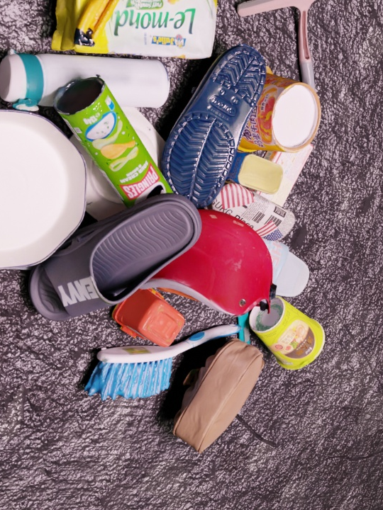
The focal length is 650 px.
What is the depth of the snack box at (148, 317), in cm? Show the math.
Edges: (126, 298), (172, 342)
Real size parallel to the image plane ≈ 10.1 cm
Apparent size = sqrt((172 - 126)^2 + (342 - 298)^2) = 64 px
Distance = focal length * real size / apparent size = 650 * 10.1 / 64 = 102.6 cm
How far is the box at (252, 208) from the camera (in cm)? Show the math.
Edges: (218, 193), (290, 231)
Real size parallel to the image plane ≈ 13.2 cm
Apparent size = sqrt((290 - 218)^2 + (231 - 193)^2) = 81 px
Distance = focal length * real size / apparent size = 650 * 13.2 / 81 = 105.9 cm
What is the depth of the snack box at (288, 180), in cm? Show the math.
Edges: (282, 152), (282, 205)
Real size parallel to the image plane ≈ 9.6 cm
Apparent size = 205 - 152 = 53 px
Distance = focal length * real size / apparent size = 650 * 9.6 / 53 = 117.7 cm
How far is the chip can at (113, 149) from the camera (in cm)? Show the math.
Edges: (70, 81), (147, 197)
Real size parallel to the image plane ≈ 18.3 cm
Apparent size = sqrt((147 - 70)^2 + (197 - 81)^2) = 139 px
Distance = focal length * real size / apparent size = 650 * 18.3 / 139 = 85.6 cm
